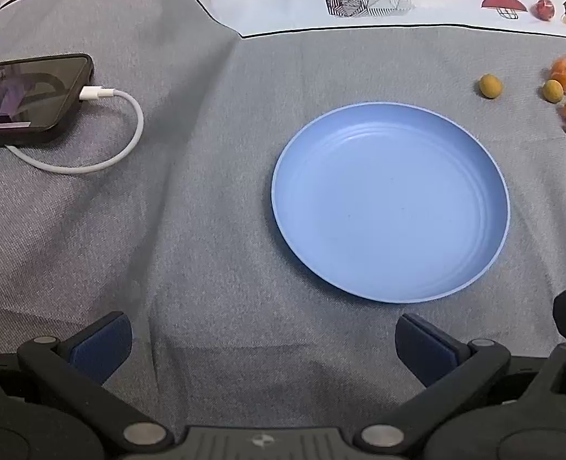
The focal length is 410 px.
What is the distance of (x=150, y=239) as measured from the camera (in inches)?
11.76

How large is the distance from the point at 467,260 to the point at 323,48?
0.31 meters

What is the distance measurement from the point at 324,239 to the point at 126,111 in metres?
0.18

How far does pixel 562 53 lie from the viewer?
16.76 inches

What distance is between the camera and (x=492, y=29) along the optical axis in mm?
460

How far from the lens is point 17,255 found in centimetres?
17.5

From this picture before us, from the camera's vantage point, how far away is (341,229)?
1.067 feet

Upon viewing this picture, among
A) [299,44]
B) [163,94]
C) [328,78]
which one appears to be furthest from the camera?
[299,44]

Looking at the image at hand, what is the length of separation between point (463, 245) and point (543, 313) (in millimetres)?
89

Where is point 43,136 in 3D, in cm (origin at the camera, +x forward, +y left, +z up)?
(20.4, 14.1, 5.4)

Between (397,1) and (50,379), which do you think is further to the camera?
(397,1)

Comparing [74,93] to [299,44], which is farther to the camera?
[299,44]

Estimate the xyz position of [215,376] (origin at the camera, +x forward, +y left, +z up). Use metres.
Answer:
(0.271, 0.047, -0.104)

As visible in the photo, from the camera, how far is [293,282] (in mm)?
301

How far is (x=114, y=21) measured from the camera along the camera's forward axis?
292 mm

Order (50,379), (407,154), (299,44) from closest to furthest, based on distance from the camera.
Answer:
(50,379) → (407,154) → (299,44)

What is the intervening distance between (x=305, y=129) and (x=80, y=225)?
8.42 inches

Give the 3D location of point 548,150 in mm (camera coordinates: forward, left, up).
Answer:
(347, -275, 79)

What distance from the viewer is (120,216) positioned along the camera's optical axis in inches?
10.02

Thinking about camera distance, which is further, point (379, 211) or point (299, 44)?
point (299, 44)

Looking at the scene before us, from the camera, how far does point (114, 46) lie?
277 mm

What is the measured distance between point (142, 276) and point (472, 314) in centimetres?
24.8

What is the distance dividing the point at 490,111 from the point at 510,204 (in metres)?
0.13
